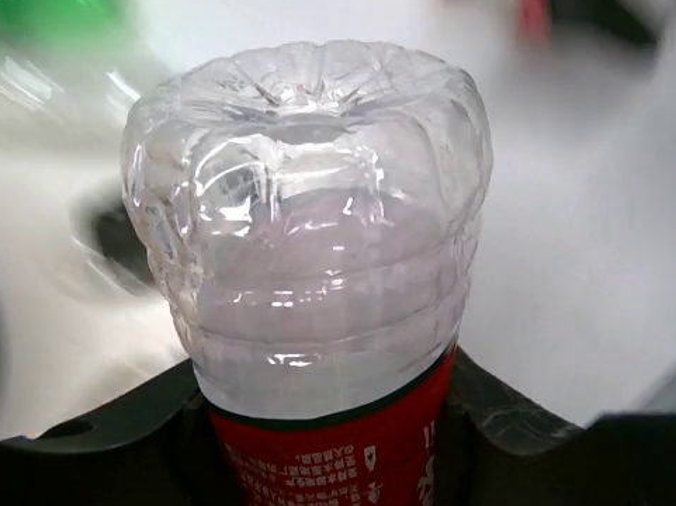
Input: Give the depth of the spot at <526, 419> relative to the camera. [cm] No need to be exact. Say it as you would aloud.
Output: Eight centimetres.
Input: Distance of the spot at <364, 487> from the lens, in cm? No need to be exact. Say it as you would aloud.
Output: Nine centimetres.
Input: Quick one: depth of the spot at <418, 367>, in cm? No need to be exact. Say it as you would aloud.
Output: Nine centimetres.
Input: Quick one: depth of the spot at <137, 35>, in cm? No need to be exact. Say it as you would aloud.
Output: Forty centimetres.
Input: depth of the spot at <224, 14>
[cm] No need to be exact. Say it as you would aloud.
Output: Forty centimetres.
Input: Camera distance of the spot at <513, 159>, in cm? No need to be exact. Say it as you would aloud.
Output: Forty centimetres.
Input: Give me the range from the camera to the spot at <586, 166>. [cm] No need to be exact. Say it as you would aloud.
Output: Forty centimetres.
